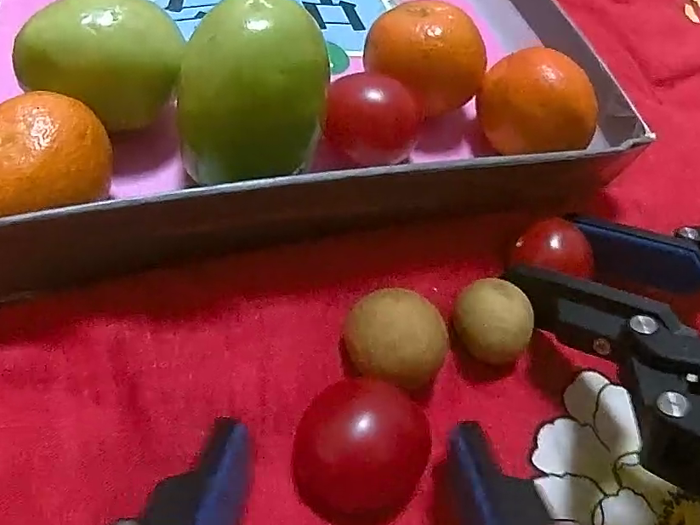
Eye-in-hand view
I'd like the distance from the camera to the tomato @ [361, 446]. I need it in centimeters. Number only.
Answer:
11.2
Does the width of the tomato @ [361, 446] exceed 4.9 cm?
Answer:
Nope
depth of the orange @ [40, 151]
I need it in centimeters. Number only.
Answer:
9.5
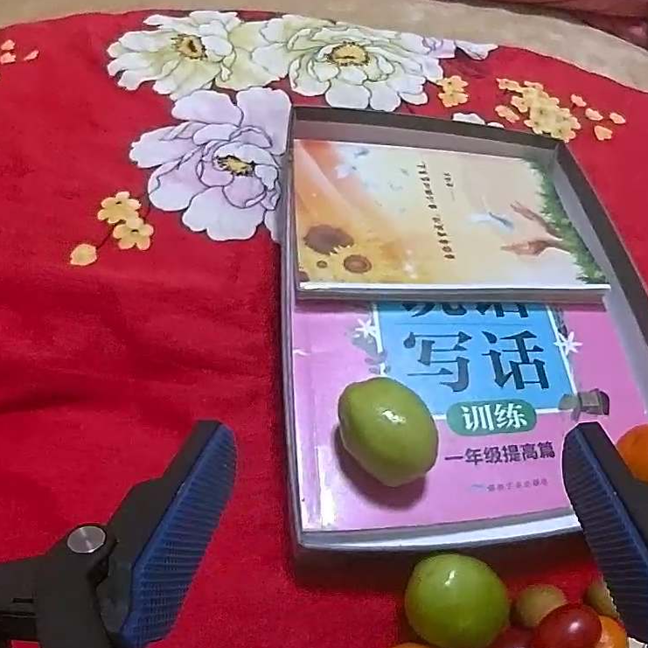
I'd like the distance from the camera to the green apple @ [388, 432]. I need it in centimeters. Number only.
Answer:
22.3
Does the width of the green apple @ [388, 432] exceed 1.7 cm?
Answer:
Yep
